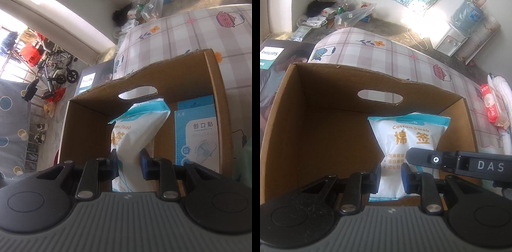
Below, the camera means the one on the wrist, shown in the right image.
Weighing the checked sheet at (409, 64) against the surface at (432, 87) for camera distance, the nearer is the surface at (432, 87).
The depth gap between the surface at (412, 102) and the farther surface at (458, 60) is 130.0 centimetres.
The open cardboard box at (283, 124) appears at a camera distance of 13.9 centimetres.
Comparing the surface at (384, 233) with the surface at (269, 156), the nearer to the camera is the surface at (384, 233).
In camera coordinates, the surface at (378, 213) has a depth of 5.5 centimetres.
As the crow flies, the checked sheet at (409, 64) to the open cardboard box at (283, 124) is 37.1 centimetres.
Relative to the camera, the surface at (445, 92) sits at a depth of 22.3 centimetres.
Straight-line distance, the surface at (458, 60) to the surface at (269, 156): 198.4 centimetres.
